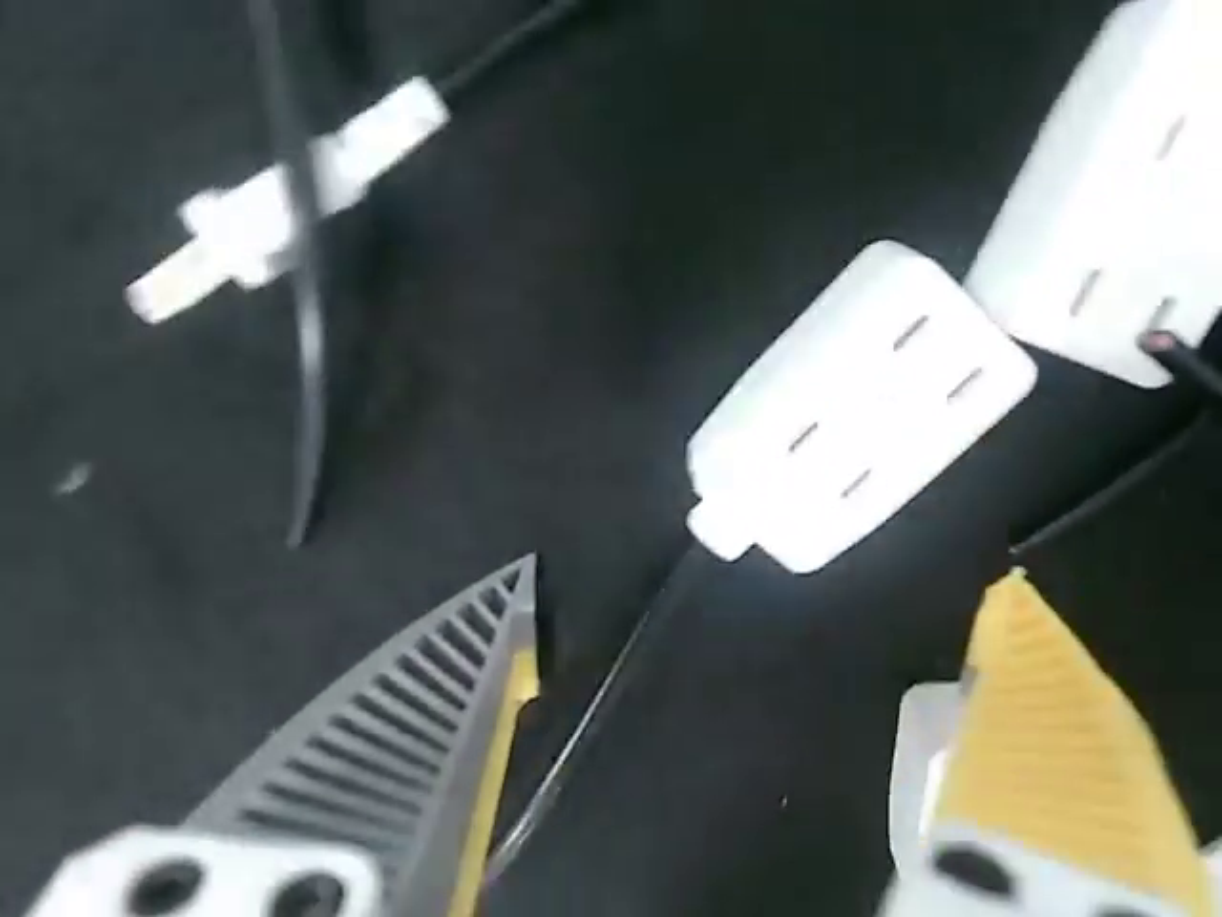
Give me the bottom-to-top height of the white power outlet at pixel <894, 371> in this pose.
1.8 cm

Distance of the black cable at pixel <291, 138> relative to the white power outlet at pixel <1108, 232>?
11.3 cm

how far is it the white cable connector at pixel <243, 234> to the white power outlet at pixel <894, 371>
9.7 cm

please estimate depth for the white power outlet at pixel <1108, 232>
12.0 cm

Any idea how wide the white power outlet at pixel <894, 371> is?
3.2 cm

